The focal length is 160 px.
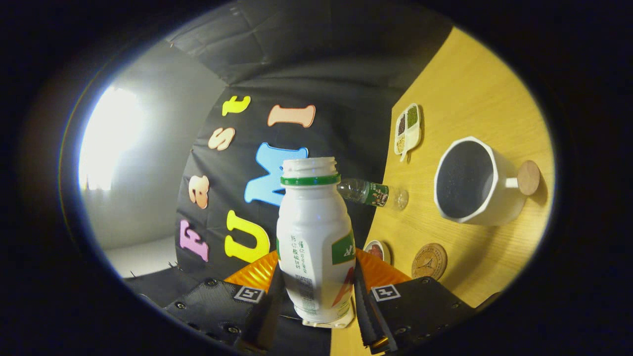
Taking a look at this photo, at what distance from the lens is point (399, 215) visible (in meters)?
0.378

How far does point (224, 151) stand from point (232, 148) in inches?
2.74

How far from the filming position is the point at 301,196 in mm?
91

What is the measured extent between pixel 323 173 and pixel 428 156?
0.308 m

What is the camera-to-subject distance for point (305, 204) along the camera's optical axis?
0.293ft

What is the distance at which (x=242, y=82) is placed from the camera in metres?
0.813

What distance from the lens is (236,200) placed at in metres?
0.824

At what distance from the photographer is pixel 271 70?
0.693 metres

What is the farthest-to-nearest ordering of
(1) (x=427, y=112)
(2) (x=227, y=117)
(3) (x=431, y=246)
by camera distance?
1. (2) (x=227, y=117)
2. (1) (x=427, y=112)
3. (3) (x=431, y=246)

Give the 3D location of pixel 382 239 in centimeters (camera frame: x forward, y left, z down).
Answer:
(43.7, -18.5, 19.0)

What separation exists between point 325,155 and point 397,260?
62.4 centimetres

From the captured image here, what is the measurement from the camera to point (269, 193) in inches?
31.49

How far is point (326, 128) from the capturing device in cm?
80.2

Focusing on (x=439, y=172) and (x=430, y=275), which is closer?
(x=439, y=172)

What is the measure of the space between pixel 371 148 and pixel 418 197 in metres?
0.519

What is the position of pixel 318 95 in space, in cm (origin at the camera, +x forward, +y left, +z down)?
(79.0, 1.2, -57.5)

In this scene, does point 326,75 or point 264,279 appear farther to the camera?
point 326,75
